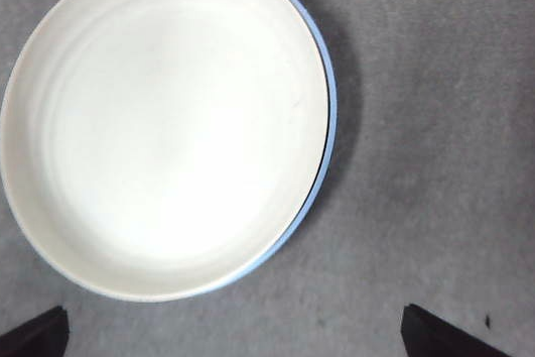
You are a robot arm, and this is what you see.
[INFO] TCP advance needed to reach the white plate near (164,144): 19 centimeters
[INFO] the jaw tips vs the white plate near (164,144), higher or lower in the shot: Lower
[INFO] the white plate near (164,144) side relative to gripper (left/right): Left
